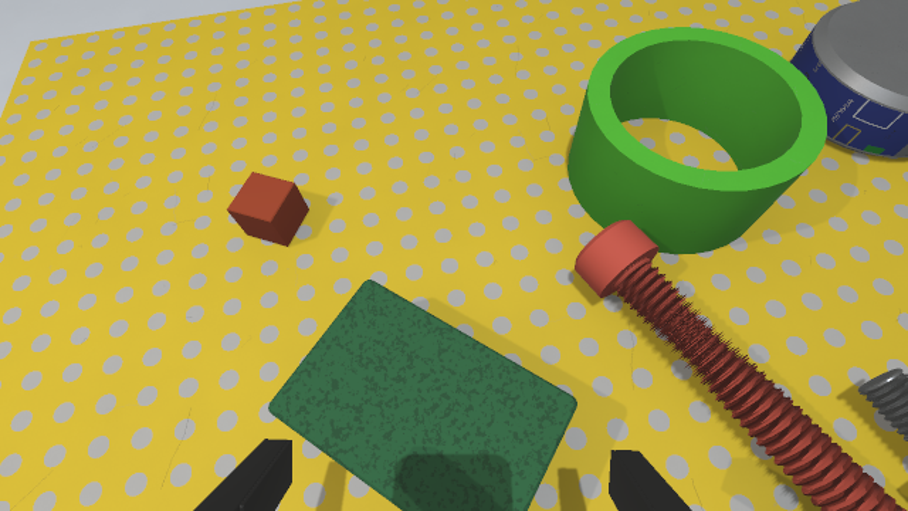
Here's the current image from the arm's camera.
Query: sideways move needed to align with the sponge seen at (424, 409)? Use cm. Just the number. Use signs: + is right.
Result: -0.9
Query: Which one's closer to my fingers, the can or the roll of tape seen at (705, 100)?
Result: roll of tape
Query: Based on the wrist camera image, which vertical direction must the end effector shift to point directly at the cube seen at (268, 209)?
Result: up
Query: For the fingers to point straight at the spot at (186, 34), how much horizontal and vertical travel is needed? Use cm. Just the number. Use signs: + is right and up.
Result: -17.6, 17.7
Query: Specify the displacement of the fingertips to the spot at (239, 178), resolved along the gripper's left-right, up-down and forward-back axes. Use cm. Just the number. Positive means right and up and forward.
Result: -11.3, 7.9, 14.0
